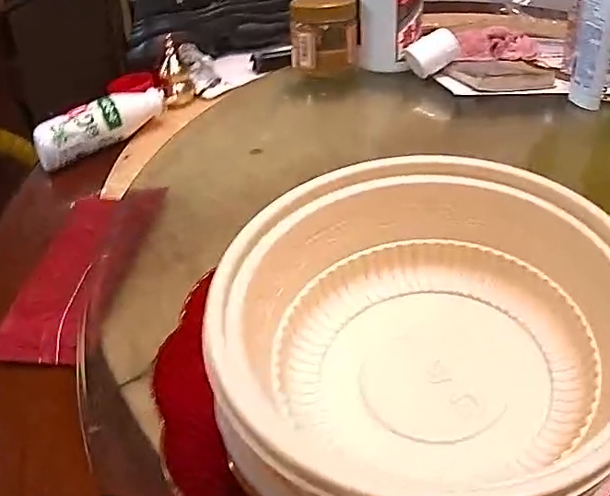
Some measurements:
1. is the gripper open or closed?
Can't tell, no gripper in view
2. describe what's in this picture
A large empty cream-colored bowl sits on a cluttered round glass-topped table, with a red scalloped item beside it and assorted bottles, a jar and other items around the edge.
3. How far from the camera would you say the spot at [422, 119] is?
557 mm
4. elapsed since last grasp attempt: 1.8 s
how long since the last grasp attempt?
It's been 1.8 s since the last grasp attempt.
